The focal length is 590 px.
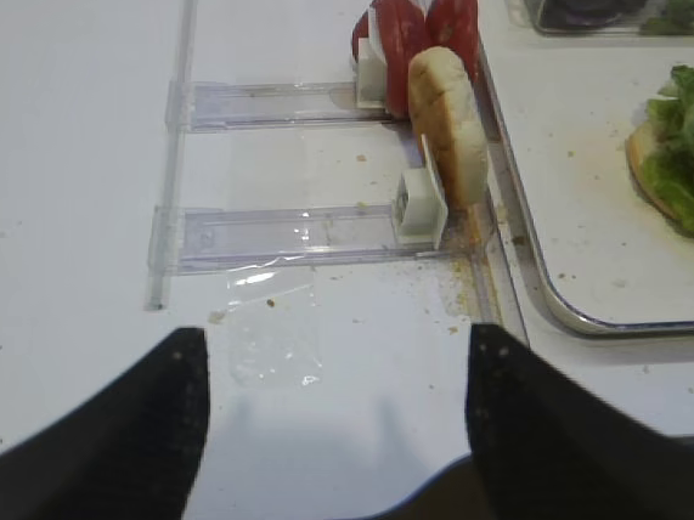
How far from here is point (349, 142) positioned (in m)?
0.364

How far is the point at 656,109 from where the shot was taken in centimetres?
35.3

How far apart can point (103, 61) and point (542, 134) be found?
0.957 ft

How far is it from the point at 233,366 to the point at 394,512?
0.318 ft

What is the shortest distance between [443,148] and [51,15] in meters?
0.316

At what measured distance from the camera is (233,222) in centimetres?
33.1

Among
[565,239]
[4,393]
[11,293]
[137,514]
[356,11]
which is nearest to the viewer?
[137,514]

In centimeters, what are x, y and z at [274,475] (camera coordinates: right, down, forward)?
(-3.2, 9.3, 26.4)

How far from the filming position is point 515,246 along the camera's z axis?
1.081 feet

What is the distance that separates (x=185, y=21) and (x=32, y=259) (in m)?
0.207

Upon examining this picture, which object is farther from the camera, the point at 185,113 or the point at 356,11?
the point at 356,11

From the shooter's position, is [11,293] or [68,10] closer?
[11,293]

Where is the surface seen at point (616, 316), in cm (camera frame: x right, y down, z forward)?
(13.6, 2.8, 30.7)

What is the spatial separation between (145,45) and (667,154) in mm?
337

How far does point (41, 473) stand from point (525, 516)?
6.8 centimetres

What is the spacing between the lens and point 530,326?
30.5 centimetres

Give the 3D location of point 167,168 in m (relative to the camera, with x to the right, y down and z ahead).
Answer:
(-0.107, -0.054, 0.349)

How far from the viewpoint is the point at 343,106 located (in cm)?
38.0

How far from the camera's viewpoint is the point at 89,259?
31.6cm

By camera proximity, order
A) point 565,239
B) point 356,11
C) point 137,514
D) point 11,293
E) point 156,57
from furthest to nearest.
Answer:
point 356,11, point 156,57, point 565,239, point 11,293, point 137,514

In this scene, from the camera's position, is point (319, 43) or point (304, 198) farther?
point (319, 43)

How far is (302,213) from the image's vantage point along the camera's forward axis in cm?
33.6

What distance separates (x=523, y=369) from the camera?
0.097m
